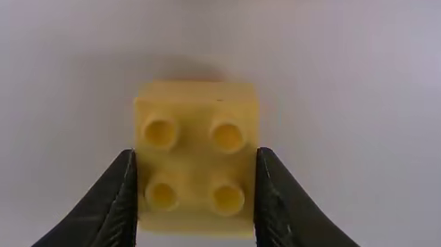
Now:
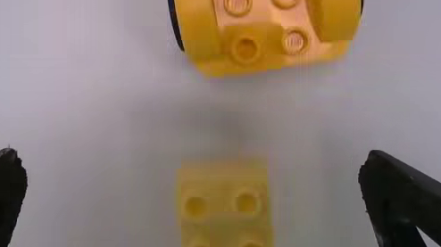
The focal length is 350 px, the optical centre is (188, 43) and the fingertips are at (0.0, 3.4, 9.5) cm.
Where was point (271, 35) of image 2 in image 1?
out of view
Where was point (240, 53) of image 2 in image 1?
out of view
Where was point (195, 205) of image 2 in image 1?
[160, 131]
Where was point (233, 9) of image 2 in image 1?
out of view
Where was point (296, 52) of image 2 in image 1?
out of view
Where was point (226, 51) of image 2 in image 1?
out of view
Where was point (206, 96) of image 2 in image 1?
out of view
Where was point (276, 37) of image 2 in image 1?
out of view
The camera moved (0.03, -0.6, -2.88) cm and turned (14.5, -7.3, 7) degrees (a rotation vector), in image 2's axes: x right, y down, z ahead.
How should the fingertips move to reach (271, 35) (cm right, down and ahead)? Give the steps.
Same point in image 1: out of view, so can't triangulate
Depth by eye: about 11.3 cm
Right of the camera = (x - centre x) * depth / focal length = (271 - 188) * 11.3 / 350 = 2.7 cm
Down from the camera = (y - centre y) * depth / focal length = (35 - 43) * 11.3 / 350 = -0.3 cm
From the fingertips = (right, down, depth) - fingertips = (2.7, -0.3, 11.3) - (0.0, 3.4, 9.5) = (2.7, -3.7, 1.8) cm
If I closed now, would that point be between the fingertips? no
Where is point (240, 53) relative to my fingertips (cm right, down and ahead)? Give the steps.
Same point in image 1: out of view, so can't triangulate
Depth by eye: about 11.4 cm
Right of the camera = (x - centre x) * depth / focal length = (240 - 188) * 11.4 / 350 = 1.7 cm
Down from the camera = (y - centre y) * depth / focal length = (53 - 43) * 11.4 / 350 = 0.3 cm
From the fingertips = (right, down, depth) - fingertips = (1.7, 0.3, 11.4) - (0.0, 3.4, 9.5) = (1.7, -3.1, 1.9) cm
If I closed now, would that point be between the fingertips? no
